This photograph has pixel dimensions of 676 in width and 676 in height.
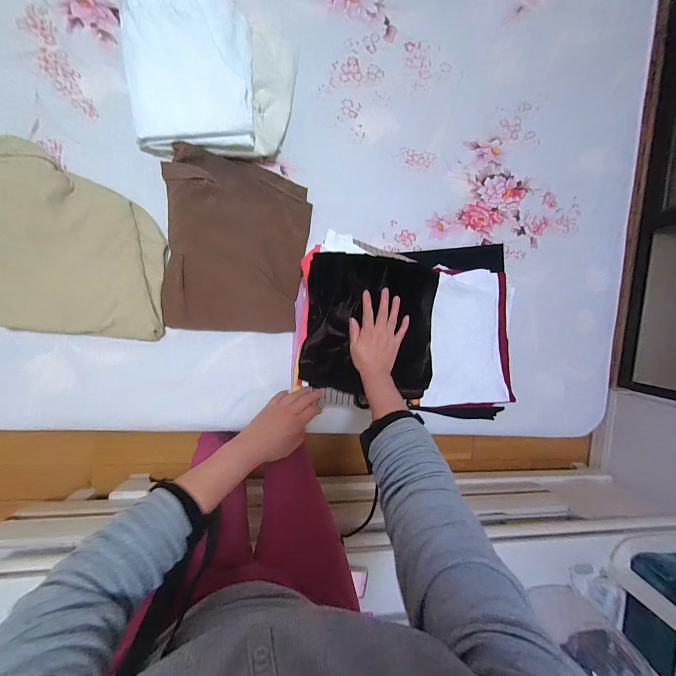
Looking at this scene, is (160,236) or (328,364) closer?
(328,364)

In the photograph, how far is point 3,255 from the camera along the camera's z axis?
57.8cm

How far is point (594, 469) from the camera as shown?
1347mm

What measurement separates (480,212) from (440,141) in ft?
0.635

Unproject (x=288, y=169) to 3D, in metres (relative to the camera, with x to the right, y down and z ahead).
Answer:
(-0.111, -0.378, 0.684)

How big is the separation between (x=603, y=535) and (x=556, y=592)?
27.9 cm

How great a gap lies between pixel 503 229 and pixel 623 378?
119.4cm

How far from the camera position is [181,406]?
67.5 centimetres

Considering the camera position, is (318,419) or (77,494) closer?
(318,419)

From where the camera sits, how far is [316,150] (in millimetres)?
695

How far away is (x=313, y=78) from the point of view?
67.5 centimetres

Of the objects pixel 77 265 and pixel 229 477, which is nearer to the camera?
pixel 229 477

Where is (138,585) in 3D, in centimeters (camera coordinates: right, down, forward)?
(-18.9, 23.5, 28.9)

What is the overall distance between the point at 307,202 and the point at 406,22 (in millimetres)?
470

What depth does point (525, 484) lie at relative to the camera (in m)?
1.208

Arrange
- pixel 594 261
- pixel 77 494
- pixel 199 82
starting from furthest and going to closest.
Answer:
pixel 77 494, pixel 594 261, pixel 199 82

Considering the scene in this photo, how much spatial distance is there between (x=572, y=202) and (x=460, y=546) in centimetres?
87.7

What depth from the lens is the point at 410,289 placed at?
1.928 ft

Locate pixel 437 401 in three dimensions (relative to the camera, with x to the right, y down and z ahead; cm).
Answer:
(23.6, 15.2, 72.6)

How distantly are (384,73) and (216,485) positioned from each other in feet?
2.922

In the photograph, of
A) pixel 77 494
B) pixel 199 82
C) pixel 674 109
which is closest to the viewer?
pixel 199 82

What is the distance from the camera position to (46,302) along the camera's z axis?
60.1 cm

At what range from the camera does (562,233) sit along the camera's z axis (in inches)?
30.95
